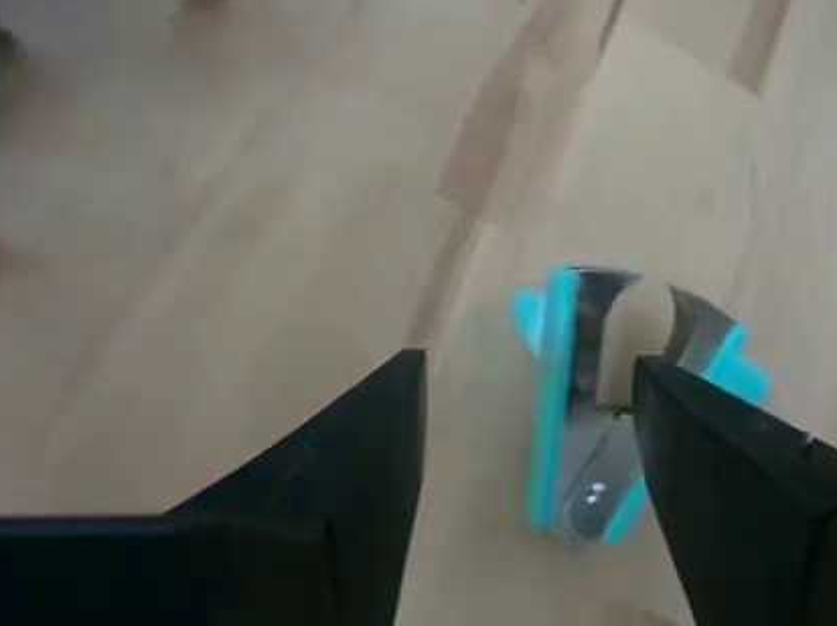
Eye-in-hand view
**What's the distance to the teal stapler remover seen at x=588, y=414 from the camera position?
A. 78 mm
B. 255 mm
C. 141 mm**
C.

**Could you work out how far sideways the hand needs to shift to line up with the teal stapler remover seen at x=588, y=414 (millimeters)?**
right 15 mm

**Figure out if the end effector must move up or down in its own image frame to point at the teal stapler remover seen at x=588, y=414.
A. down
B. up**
A.

